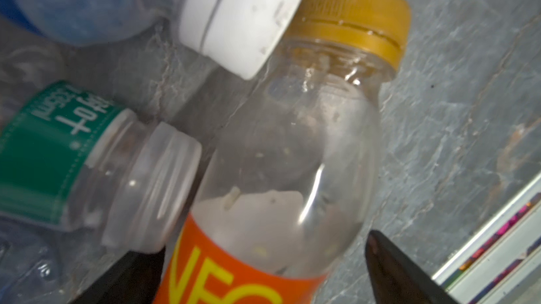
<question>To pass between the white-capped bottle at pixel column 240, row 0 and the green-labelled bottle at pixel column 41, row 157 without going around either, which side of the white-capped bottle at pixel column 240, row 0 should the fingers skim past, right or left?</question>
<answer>left</answer>
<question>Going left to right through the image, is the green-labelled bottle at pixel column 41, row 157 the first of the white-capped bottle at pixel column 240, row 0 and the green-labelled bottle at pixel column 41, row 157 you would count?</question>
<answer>yes</answer>
